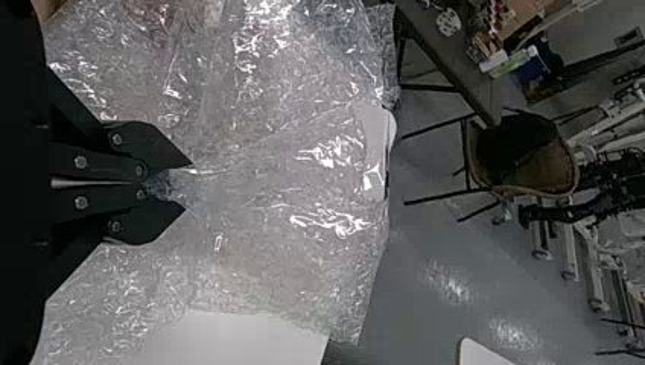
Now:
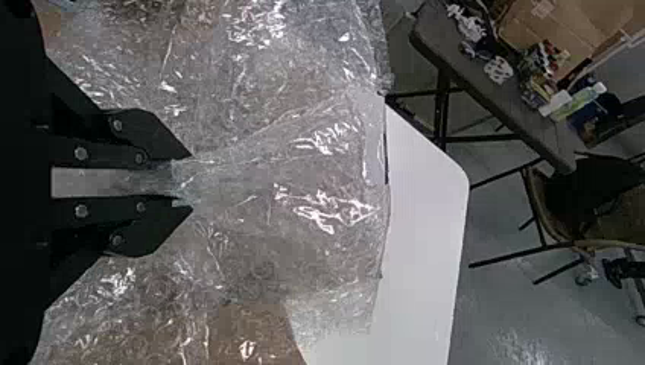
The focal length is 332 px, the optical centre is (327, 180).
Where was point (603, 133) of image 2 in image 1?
[542, 92]
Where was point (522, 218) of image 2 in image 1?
[458, 163]
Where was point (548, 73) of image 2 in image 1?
[492, 31]
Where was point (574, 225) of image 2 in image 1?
[495, 173]
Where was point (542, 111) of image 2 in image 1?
[482, 67]
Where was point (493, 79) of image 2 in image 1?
[442, 31]
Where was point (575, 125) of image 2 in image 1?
[522, 82]
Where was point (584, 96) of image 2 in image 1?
[519, 57]
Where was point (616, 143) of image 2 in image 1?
[551, 103]
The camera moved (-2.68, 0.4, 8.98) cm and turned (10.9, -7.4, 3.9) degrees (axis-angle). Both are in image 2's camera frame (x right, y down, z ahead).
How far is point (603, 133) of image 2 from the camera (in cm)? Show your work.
Same point in image 1: (542, 92)
Lens distortion: small
With the camera's turn undone = (542, 92) rotated by (-10.9, 7.4, -3.9) degrees = (594, 135)
Disparity in x = 594 - 603 = -9 px, too small to triangulate
Depth ≈ 362.0 cm
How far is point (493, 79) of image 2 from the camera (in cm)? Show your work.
Same point in image 1: (442, 31)
Lens distortion: small
With the camera's turn undone = (442, 31) rotated by (-10.9, 7.4, -3.9) degrees = (474, 88)
Disparity in x = 474 - 493 = -19 px
Pixels from centre = 474 - 327 = 147 px
Depth = (focal length * move right - pixels from centre * move ahead) / disparity = (332 * (-2.68) - 147 * 8.98) / (-19) = (-889.76 - 1320.06) / (-19) = -2209.82 / (-19) = 116.3 cm
